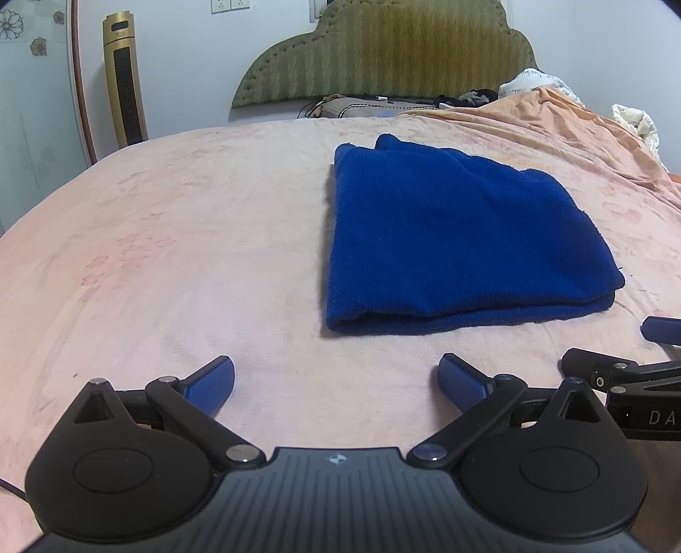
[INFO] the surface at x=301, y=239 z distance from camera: 23.7 cm
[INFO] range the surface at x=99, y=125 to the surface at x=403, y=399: 171.4 cm
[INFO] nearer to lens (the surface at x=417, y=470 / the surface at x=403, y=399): The surface at x=417, y=470
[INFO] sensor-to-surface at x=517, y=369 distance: 13.9 cm
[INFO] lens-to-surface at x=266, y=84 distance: 121.7 cm
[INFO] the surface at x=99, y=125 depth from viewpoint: 107.9 cm
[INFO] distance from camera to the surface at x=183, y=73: 109.5 cm
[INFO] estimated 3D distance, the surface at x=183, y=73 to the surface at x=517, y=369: 158.2 cm
